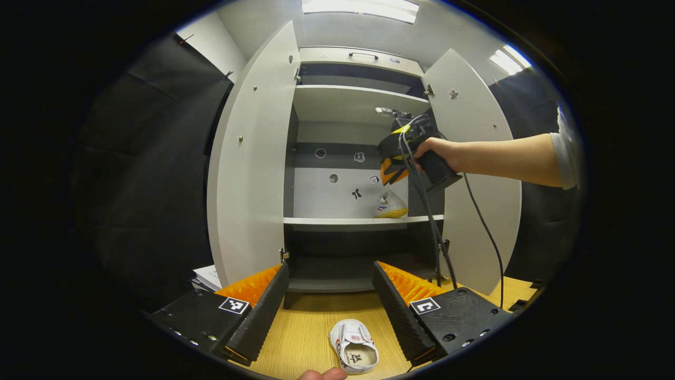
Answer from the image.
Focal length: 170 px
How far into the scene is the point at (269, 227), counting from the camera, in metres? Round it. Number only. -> 0.29
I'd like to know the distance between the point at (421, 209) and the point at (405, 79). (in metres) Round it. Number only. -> 0.57
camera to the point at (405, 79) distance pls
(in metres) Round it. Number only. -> 0.48
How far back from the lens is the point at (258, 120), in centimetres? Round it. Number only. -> 22
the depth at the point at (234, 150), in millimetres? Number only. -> 164
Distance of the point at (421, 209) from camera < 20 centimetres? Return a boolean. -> false
